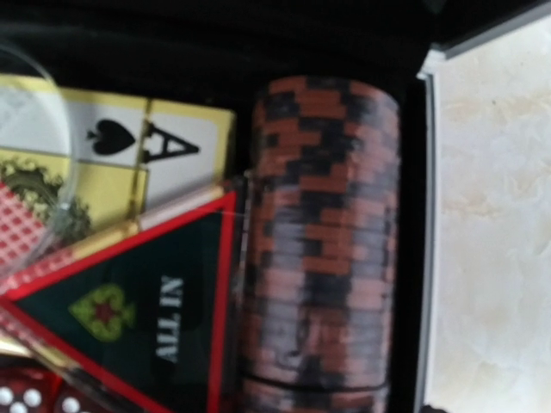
Please tell me the depth of the spot at (422, 159) as seen from the camera.
(A) 4.5in (B) 11.2in (C) 17.7in (D) 7.1in
A
I want to know how far the spot at (519, 85) is from the spot at (374, 397).
(A) 10.9in (B) 5.9in
B
Tell me the distance from the viewpoint to the spot at (374, 397).
(A) 3.6in (B) 1.9in (C) 1.0in
A
How far is the spot at (202, 70) located from the spot at (499, 83)?
(A) 3.6in (B) 5.2in
B
Report the depth value at the spot at (519, 85).
(A) 12.5in (B) 3.7in (C) 6.8in (D) 2.0in
C
Going by depth from the camera, is the spot at (499, 83) the nearer one relative to the spot at (472, 390)?
(A) Yes (B) No
B
